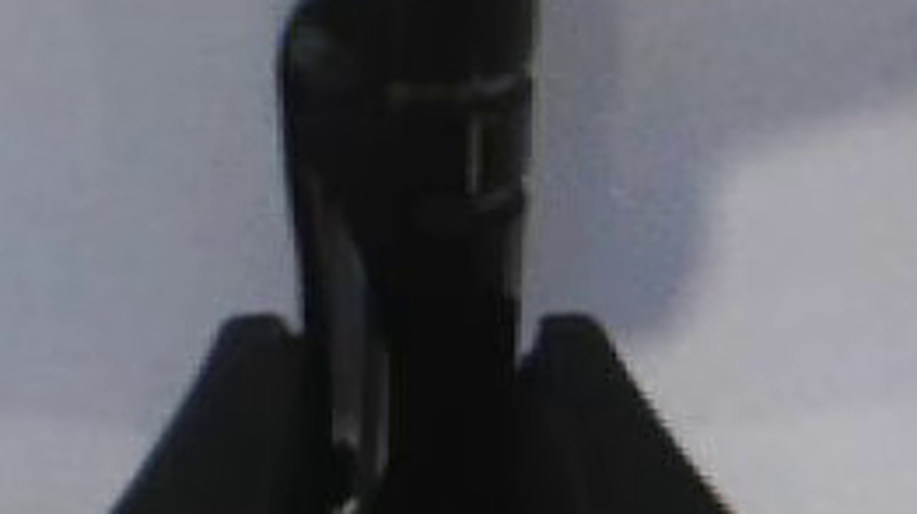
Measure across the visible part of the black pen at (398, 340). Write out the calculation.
Real size ~ 1.3 cm
Endpoints: (308, 336), (514, 346)
Size in the image = sqrt((514 - 308)**2 + (346 - 336)**2) = 206 px
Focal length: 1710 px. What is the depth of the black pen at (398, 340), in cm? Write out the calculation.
Depth = focal length * real size / size in the image = 1710 * 1.3 / 206 = 10.8 cm
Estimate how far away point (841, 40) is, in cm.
11.9
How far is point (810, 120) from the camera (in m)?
0.12
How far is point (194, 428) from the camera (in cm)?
9.9
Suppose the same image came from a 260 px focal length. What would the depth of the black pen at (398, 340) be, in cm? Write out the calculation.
Depth = focal length * real size / size in the image = 260 * 1.3 / 206 = 1.6 cm
